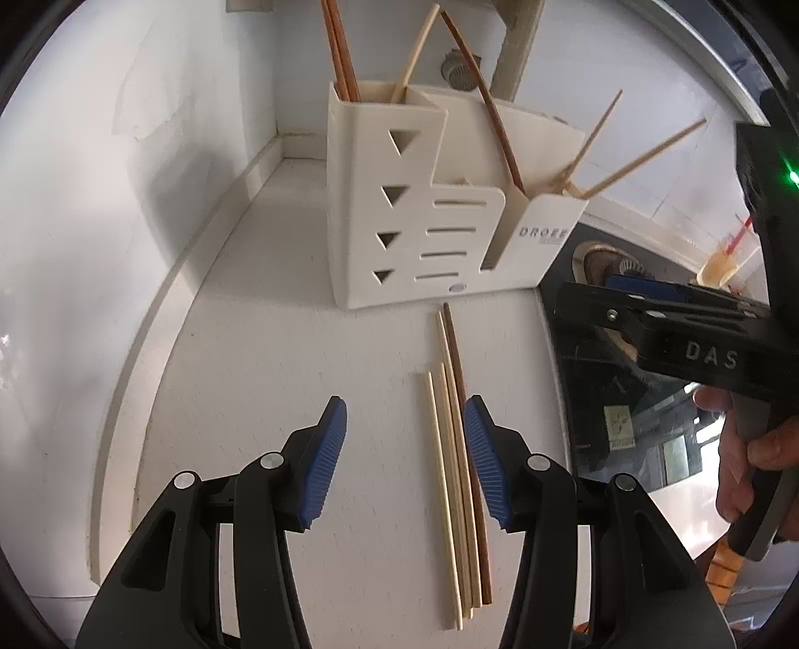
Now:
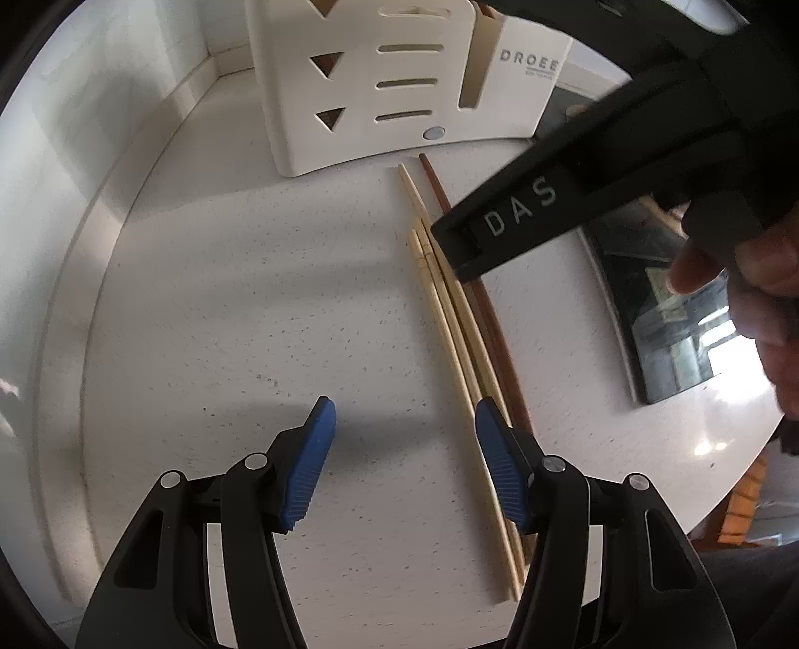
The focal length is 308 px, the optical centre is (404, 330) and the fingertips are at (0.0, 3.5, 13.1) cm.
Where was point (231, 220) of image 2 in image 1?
[294, 332]
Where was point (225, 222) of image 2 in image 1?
[289, 333]
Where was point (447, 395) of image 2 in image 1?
[432, 492]
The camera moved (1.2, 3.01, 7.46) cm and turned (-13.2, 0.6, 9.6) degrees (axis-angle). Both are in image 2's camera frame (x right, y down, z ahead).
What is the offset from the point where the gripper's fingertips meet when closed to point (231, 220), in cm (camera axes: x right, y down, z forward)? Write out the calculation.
In image 1: (294, 332)
Lens distortion: too large to triangulate
Depth by eye ≈ 15.9 cm
Right of the camera ≈ -10.6 cm
Down from the camera ≈ -6.8 cm
Offset = (right, down, depth) - fingertips = (-10.6, -6.8, 15.9) - (0.0, 3.5, 13.1) = (-10.6, -10.3, 2.8) cm
Between the fingers? no
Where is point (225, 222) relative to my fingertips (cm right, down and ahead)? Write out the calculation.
In image 1: (289, 333)
Lens distortion: too large to triangulate
Depth by eye ≈ 15.8 cm
Right of the camera ≈ -11.0 cm
Down from the camera ≈ -6.6 cm
Offset = (right, down, depth) - fingertips = (-11.0, -6.6, 15.8) - (0.0, 3.5, 13.1) = (-11.0, -10.1, 2.7) cm
Between the fingers? no
